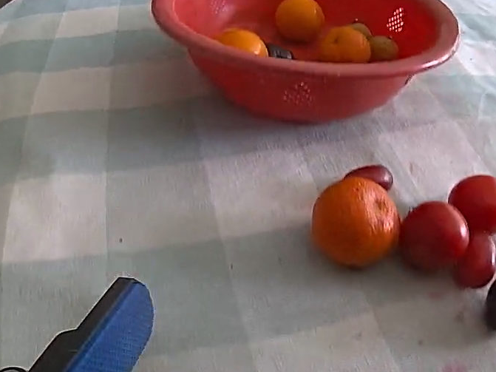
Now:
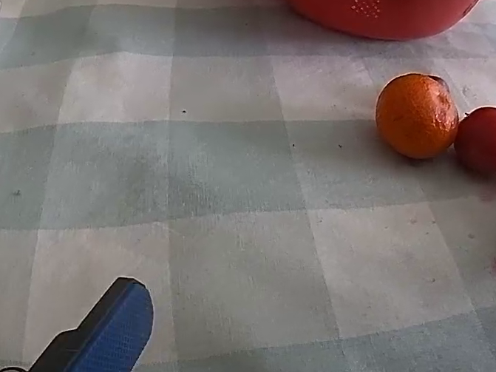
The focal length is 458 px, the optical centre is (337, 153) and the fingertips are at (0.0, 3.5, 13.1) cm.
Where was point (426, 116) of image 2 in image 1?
[362, 229]
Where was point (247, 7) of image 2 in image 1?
[181, 99]
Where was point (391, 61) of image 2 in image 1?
[332, 146]
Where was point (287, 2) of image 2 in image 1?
[221, 92]
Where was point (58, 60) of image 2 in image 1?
out of view
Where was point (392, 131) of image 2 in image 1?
[329, 244]
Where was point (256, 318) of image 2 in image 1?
out of view
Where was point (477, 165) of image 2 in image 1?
[424, 263]
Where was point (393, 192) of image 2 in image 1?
[336, 306]
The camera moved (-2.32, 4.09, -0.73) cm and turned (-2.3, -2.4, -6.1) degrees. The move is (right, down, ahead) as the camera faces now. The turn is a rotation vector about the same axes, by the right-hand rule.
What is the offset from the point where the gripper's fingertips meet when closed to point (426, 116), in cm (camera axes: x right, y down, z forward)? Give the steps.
In image 1: (362, 229)
Lens distortion: small
Without the rotation = (362, 229) rotated by (2.3, 2.4, 6.1) degrees = (374, 214)
Disparity in y = 214 − 116 = 98 px
Pixels from centre = 214 − 153 = 61 px
Depth = (focal length × move down − pixels from centre × move ahead) ÷ disparity = (458 × 4.09 − 61 × (-0.73)) ÷ 98 = (1873.22 − (-44.53)) ÷ 98 = 1917.75 ÷ 98 = 19.6 cm
Right of the camera = (x − centre x) × depth ÷ focal length = (426 − 337) × 19.6 ÷ 458 = 3.8 cm
Down from the camera = (y − centre y) × depth ÷ focal length = (116 − 153) × 19.6 ÷ 458 = -1.6 cm
Offset = (right, down, depth) − fingertips = (3.8, -1.6, 19.6) − (0.0, 3.5, 13.1) = (3.8, -5.1, 6.5) cm
Between the fingers? no
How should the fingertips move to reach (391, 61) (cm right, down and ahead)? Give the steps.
In image 1: (332, 146)
Lens distortion: small
Without the rotation = (332, 146) rotated by (2.3, 2.4, 6.1) degrees = (353, 128)
Disparity in y = 128 − 61 = 67 px
Pixels from centre = 128 − 153 = -25 px
Depth = (focal length × move down − pixels from centre × move ahead) ÷ disparity = (458 × 4.09 − (-25) × (-0.73)) ÷ 67 = (1873.22 − 18.25) ÷ 67 = 1854.97 ÷ 67 = 27.7 cm
Right of the camera ≈ 3.3 cm
Down from the camera ≈ -5.7 cm
Offset = (right, down, depth) − fingertips = (3.3, -5.7, 27.7) − (0.0, 3.5, 13.1) = (3.3, -9.2, 14.6) cm
Between the fingers? no
